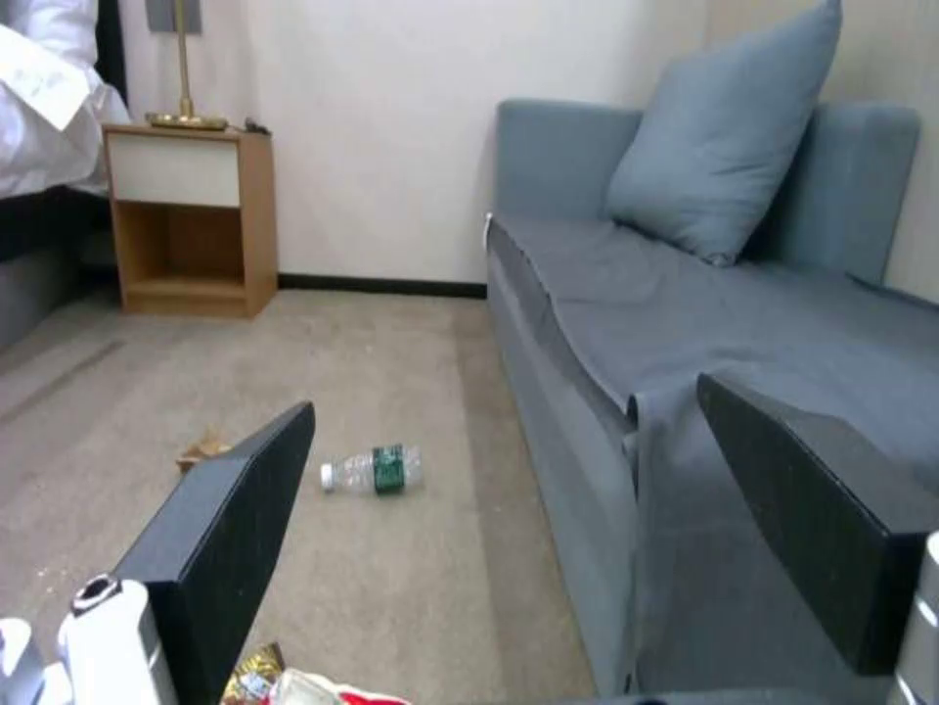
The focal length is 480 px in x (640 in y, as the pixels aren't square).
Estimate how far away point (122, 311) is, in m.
1.554
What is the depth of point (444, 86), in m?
1.764
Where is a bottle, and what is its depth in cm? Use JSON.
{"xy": [382, 471], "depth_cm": 85.8}
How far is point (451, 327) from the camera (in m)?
1.647
